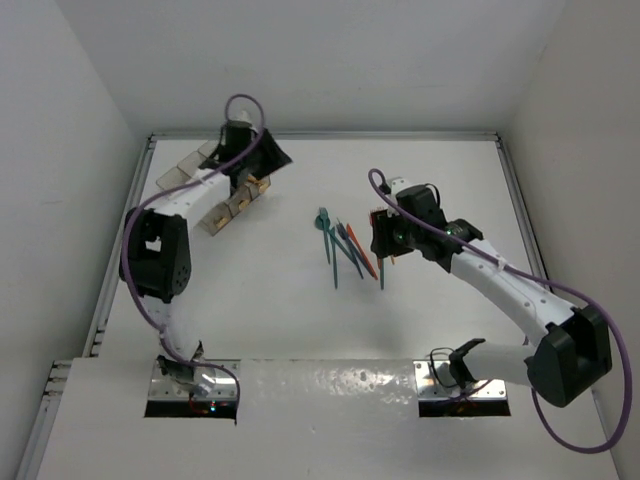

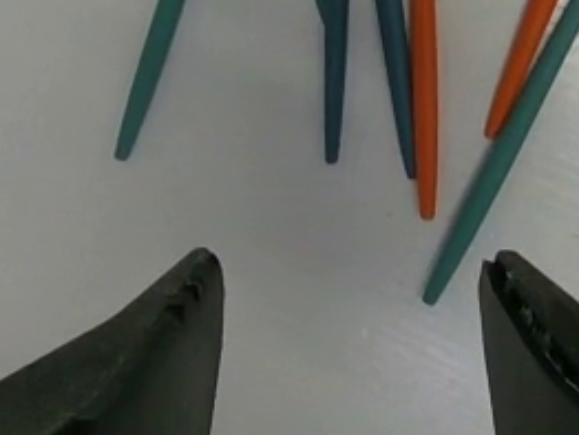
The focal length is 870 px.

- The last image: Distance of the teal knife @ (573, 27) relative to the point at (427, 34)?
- 1.8 inches.
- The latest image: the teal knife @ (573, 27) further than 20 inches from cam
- No.
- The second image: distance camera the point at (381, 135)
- 11.4 inches.
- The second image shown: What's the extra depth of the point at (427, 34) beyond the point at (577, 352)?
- 7.1 inches.
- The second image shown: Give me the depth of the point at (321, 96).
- 11.5 inches.
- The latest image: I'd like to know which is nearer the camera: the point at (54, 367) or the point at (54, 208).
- The point at (54, 367).
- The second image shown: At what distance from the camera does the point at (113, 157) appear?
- 12.4 inches.
